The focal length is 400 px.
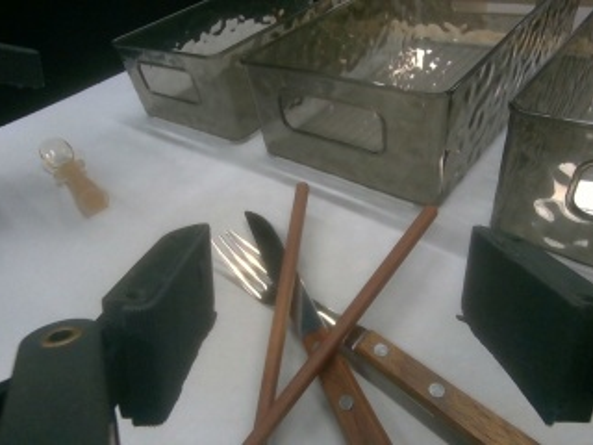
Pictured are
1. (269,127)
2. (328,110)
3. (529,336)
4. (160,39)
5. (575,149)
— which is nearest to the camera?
(529,336)

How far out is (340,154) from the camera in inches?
10.58

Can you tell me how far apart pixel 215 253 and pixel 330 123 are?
0.11 m

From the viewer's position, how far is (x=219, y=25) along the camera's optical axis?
1.538 ft

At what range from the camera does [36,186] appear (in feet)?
1.16

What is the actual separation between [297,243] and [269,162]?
0.12 meters

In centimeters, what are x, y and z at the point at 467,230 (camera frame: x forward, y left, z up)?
(23.0, -9.9, -0.5)

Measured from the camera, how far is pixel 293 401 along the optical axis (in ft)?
0.53

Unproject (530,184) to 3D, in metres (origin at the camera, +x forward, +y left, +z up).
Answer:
(0.190, -0.112, 0.018)

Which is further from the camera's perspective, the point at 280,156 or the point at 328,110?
the point at 280,156

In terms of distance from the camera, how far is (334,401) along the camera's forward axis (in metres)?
0.16

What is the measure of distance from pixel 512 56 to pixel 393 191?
0.367 feet

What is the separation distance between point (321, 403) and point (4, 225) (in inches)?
11.34

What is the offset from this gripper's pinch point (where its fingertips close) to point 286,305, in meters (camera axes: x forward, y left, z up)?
(0.083, 0.015, -0.033)

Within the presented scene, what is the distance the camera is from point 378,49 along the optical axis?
401mm

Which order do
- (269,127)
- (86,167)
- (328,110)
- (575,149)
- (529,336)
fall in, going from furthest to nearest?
(86,167) → (269,127) → (328,110) → (575,149) → (529,336)

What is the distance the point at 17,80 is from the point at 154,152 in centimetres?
11.2

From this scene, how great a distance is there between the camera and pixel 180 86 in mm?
347

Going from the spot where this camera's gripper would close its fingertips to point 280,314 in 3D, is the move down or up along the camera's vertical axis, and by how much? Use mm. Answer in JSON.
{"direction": "down", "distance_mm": 37}

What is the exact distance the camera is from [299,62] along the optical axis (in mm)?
323

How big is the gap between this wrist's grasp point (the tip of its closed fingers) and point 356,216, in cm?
14.7

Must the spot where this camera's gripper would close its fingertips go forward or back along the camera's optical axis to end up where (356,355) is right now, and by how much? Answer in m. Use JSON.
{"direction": "forward", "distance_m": 0.065}

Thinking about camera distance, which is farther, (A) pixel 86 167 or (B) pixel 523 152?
(A) pixel 86 167

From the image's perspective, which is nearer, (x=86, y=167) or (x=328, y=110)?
(x=328, y=110)

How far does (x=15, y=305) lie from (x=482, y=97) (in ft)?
1.01

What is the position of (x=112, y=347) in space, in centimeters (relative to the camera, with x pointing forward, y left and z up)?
(6.1, 2.8, -1.9)

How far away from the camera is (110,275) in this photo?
0.835ft
